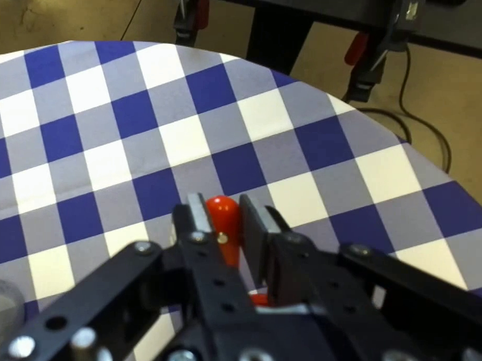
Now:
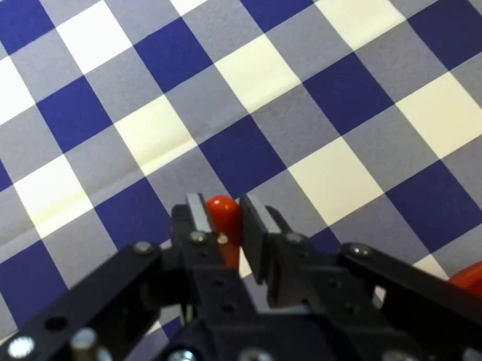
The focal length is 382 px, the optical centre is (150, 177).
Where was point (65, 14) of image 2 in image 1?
[74, 69]
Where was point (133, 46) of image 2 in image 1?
[111, 102]
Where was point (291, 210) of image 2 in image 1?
hidden
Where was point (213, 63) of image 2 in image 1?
[158, 127]
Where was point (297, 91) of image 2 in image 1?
[206, 159]
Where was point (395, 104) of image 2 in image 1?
[267, 185]
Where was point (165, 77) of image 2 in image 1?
[125, 128]
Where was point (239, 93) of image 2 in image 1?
[168, 151]
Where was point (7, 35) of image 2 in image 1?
[34, 74]
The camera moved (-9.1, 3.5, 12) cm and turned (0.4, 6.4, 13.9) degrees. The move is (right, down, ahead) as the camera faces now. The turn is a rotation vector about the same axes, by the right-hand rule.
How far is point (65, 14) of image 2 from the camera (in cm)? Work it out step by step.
Match in image 1: (74, 69)
Lens distortion: small
Corrected for the turn = (74, 69) rotated by (-0.4, -6.4, -13.9) degrees = (5, 96)
Shift in y = 96 - 14 = 82 px
Pixels from centre = 96 - 177 = -81 px
Depth = (focal length * move down - pixels from centre * move ahead) / shift = (382 * 3.5 - (-81) * 12) / 82 = (1337 - (-972)) / 82 = 2309 / 82 = 28.2 cm
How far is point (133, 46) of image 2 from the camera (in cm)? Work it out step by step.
Match in image 1: (111, 102)
Lens distortion: small
Corrected for the turn = (111, 102) rotated by (-0.4, -6.4, -13.9) degrees = (51, 120)
Shift in x = 51 - 133 = -82 px
Pixels from centre = 51 - 150 = -99 px
Depth = (focal length * move right - pixels from centre * move ahead) / shift = (382 * (-9.1) - (-99) * 12) / (-82) = (-3476.2 - (-1188)) / (-82) = -2288.2 / (-82) = 27.9 cm
